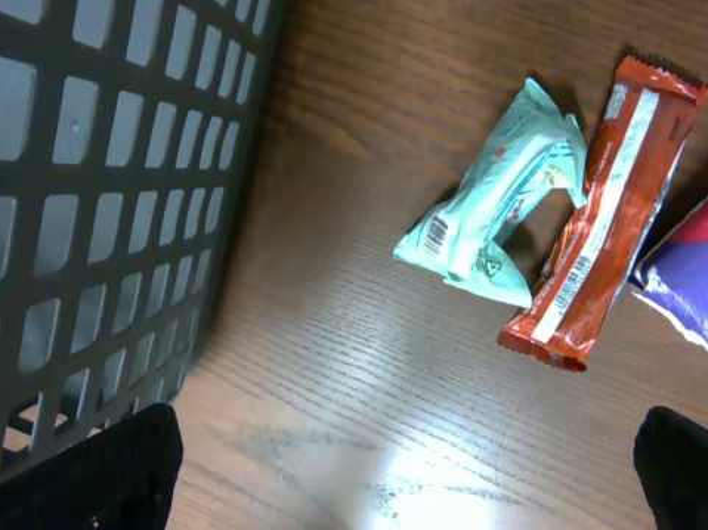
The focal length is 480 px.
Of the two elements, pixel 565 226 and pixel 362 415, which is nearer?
pixel 565 226

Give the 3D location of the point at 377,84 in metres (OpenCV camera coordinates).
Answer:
(0.015, -0.109, 0.291)

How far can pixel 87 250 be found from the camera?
17.5cm

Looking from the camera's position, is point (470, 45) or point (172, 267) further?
point (470, 45)

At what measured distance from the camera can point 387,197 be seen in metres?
0.299

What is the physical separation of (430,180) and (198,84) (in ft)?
0.459

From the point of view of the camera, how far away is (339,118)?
0.985 feet

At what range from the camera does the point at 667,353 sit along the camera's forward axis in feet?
0.880

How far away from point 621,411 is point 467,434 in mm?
97

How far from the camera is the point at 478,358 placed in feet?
0.980

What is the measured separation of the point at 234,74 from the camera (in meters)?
0.242

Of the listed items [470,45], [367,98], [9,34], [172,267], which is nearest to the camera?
[9,34]

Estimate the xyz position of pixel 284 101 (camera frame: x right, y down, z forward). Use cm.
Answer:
(-4.3, -10.3, 30.8)

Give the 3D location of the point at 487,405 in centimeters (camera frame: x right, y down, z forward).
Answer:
(8.6, 9.0, 30.2)

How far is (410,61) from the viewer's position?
11.19 inches

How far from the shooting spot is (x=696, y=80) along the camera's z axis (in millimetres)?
245

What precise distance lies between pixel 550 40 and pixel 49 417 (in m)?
0.298

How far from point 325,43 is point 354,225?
11.2 cm

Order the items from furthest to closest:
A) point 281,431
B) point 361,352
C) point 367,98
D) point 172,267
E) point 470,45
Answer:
point 281,431 → point 361,352 → point 367,98 → point 470,45 → point 172,267

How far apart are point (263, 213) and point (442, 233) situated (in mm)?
126

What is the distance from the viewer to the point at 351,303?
1.034ft

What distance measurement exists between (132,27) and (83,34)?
2.3cm
